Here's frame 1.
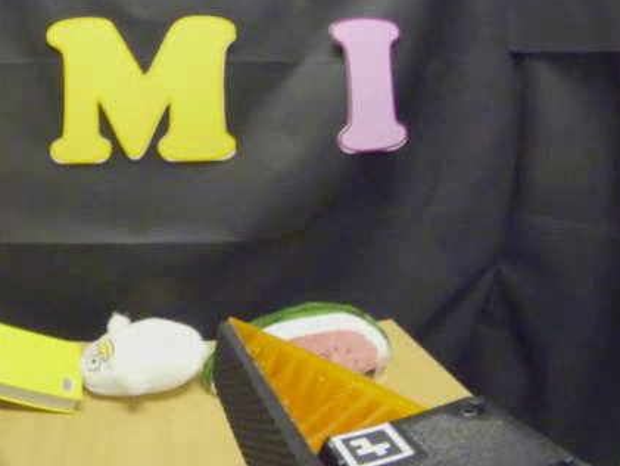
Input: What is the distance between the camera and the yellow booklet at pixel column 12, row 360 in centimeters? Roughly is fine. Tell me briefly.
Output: Estimated at 53 cm.
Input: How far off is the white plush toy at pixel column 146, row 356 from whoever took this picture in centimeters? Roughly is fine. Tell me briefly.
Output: 59 cm.
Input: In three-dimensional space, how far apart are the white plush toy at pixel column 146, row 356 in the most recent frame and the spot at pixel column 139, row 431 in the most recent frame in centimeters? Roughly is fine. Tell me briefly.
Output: 12 cm or so.
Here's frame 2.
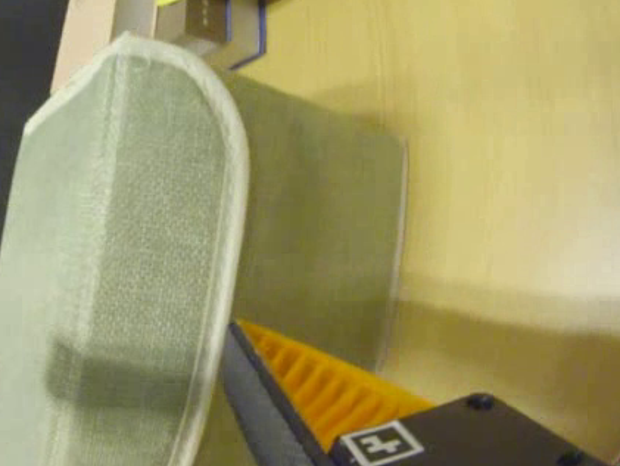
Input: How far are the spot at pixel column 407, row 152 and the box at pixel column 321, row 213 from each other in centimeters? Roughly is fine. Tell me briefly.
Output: Looks like 8 cm.
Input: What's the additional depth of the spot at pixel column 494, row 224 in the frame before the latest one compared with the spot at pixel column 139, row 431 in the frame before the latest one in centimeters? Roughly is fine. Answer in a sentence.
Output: I'd say 56 cm.
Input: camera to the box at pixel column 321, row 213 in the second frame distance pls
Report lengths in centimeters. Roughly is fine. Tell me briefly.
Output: 20 cm or so.
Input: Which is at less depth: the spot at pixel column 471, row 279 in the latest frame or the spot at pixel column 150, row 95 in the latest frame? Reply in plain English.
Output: Looks like the spot at pixel column 150, row 95 in the latest frame.
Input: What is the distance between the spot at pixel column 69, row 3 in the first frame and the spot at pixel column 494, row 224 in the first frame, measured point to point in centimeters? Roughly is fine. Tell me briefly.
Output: approx 105 cm
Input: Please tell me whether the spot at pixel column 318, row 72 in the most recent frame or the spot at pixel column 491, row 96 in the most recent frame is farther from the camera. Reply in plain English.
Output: Farther: the spot at pixel column 318, row 72 in the most recent frame
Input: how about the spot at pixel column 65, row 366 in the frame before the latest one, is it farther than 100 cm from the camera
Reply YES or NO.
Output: NO
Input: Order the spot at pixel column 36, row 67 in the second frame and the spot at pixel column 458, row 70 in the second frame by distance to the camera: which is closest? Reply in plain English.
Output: Going with the spot at pixel column 458, row 70 in the second frame.
